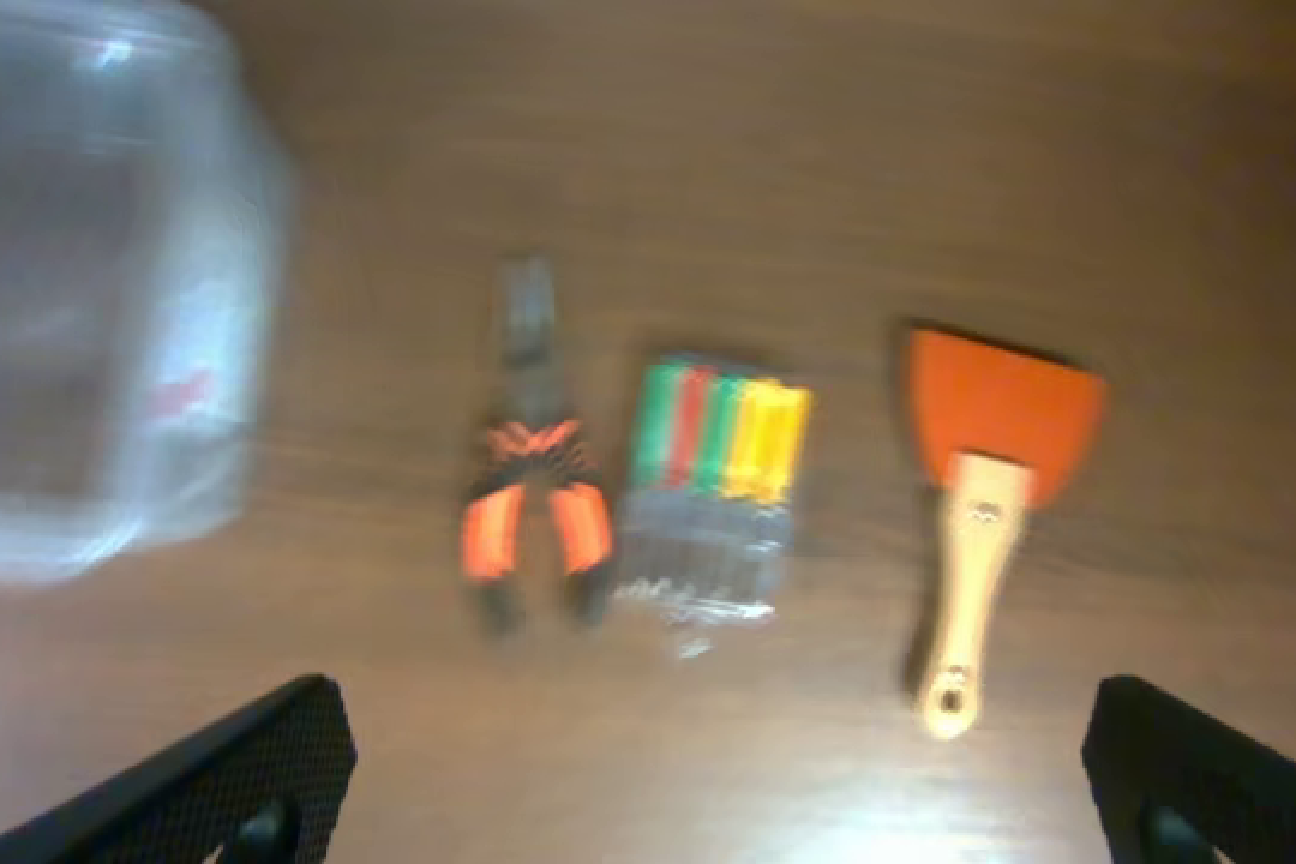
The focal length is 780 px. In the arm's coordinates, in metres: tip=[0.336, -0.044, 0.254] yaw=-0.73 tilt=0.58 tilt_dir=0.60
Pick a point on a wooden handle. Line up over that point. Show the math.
Wooden handle: pixel (982, 502)
Spot straight below the gripper: (623, 579)
Offset right in the image ≈ 0.165 m
Offset up in the image ≈ 0.036 m
Image right, in the arm's axes = (cos(yaw), sin(yaw)) = (cos(-0.73), sin(-0.73)) = (0.745, -0.667)
Image up, in the arm's axes = (-sin(yaw), cos(yaw)) = (0.667, 0.745)
Move = offset right * image right + offset up * image up = 0.165 * (0.745, -0.667) + 0.036 * (0.667, 0.745) = (0.147, -0.083) m
Goal = tip + move = (0.336, -0.044) + (0.147, -0.083) = (0.483, -0.127) m
Distance to move = sqrt(0.147^2 + (-0.083)^2) = 0.169 m
Already lined up (within 0.02 m)? 0.169 >= 0.02, so no
